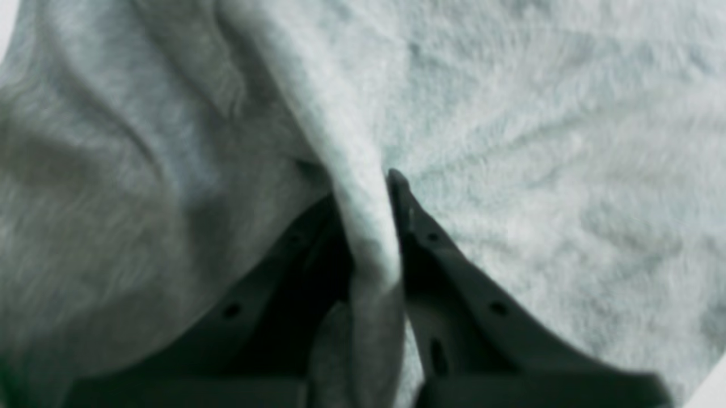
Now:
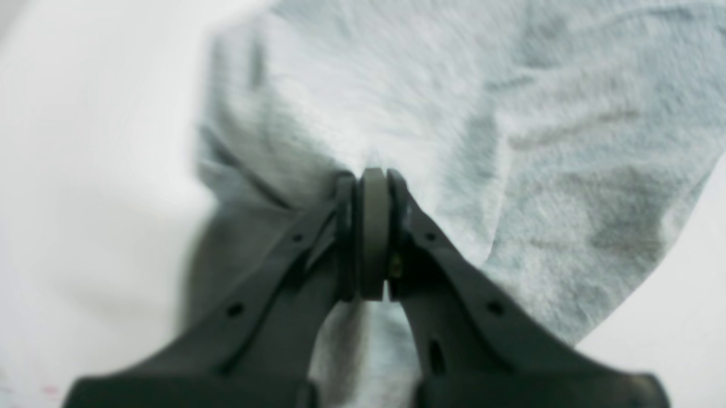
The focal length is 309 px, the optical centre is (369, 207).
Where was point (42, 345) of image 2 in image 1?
out of view
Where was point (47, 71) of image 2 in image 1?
out of view
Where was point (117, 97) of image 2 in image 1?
out of view
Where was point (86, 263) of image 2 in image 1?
out of view
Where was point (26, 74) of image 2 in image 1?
out of view
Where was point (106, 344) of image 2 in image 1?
out of view
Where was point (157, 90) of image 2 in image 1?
out of view
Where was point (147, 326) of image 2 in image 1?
out of view
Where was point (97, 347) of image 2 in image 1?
out of view
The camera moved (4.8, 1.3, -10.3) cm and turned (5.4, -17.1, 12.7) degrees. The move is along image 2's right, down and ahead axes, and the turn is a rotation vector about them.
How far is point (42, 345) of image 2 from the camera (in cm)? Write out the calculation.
Match in image 1: out of view, so can't triangulate
Depth by eye ≈ 26.6 cm
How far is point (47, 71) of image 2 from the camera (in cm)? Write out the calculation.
Match in image 1: out of view, so can't triangulate
Depth by eye ≈ 28.3 cm
